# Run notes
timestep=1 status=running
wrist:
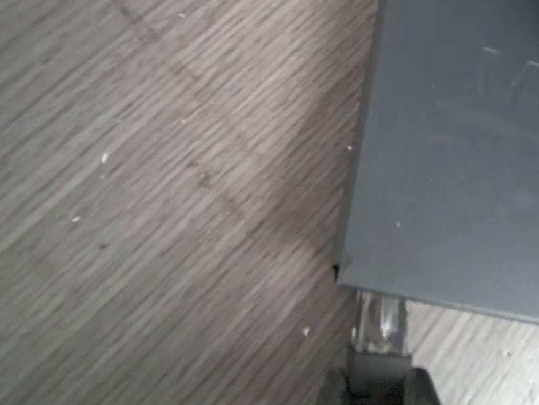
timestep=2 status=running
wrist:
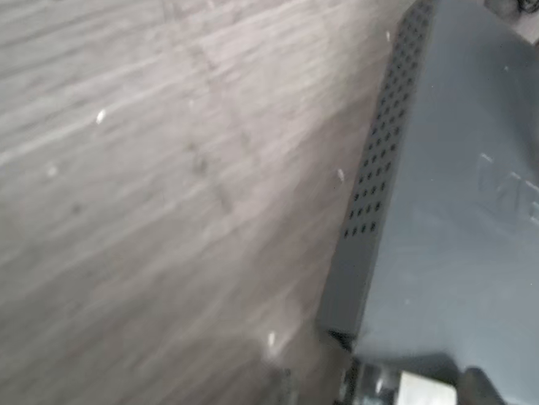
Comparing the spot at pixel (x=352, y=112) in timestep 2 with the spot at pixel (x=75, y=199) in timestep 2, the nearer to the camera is the spot at pixel (x=75, y=199) in timestep 2.
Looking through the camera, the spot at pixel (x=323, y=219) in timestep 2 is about 4.6 in away.
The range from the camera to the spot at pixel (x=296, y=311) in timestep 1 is 4.2 in.
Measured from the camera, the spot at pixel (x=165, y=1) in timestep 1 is 4.6 in away.
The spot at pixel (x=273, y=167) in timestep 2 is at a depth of 4.5 in.
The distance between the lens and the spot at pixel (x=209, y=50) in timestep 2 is 4.5 in.
